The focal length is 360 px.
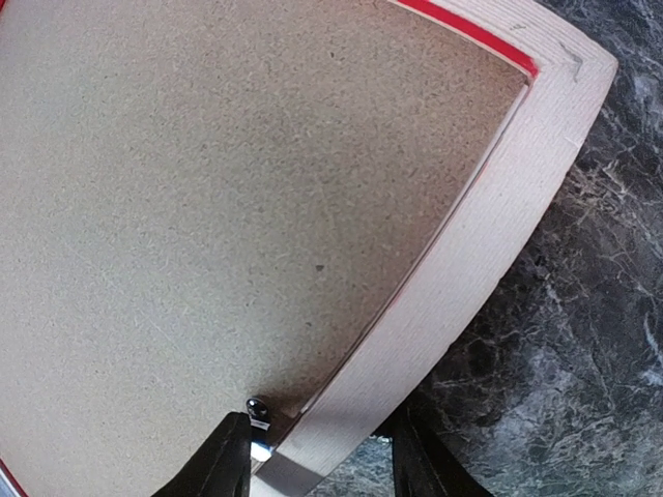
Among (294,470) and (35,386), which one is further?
(35,386)

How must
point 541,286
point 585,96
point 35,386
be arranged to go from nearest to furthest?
point 585,96, point 541,286, point 35,386

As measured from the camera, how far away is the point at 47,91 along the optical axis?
11.0 cm

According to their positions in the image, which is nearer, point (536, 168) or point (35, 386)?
point (536, 168)

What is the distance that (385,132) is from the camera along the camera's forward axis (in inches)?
3.31

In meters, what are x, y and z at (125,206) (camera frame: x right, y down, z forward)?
(-0.064, -0.014, 0.103)

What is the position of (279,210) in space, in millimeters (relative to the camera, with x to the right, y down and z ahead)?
(-11, -10, 91)

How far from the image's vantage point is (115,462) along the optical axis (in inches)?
4.86

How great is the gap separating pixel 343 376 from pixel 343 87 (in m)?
0.072

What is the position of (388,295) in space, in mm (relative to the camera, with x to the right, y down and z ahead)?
(17, 12, 88)

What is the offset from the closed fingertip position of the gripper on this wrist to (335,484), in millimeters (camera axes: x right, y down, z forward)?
(4, 30, 11)

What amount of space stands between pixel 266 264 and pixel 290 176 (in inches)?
0.95

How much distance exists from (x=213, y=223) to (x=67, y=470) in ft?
0.581

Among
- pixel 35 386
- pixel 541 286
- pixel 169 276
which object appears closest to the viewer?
pixel 541 286

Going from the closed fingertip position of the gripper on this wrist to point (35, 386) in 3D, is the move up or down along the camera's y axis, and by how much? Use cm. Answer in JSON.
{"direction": "down", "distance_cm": 2.0}

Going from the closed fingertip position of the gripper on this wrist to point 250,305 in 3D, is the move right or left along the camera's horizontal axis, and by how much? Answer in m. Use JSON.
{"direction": "left", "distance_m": 0.020}

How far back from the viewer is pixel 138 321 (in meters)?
0.107

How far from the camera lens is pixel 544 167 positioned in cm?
6.6

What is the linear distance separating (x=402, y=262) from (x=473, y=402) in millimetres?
47

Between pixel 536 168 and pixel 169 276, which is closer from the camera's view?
pixel 536 168

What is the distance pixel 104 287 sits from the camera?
109 mm

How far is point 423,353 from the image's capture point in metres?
0.078

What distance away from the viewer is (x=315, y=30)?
0.084 m

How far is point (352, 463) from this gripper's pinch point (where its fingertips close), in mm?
22

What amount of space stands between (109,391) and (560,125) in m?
0.171

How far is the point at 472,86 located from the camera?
3.06 inches
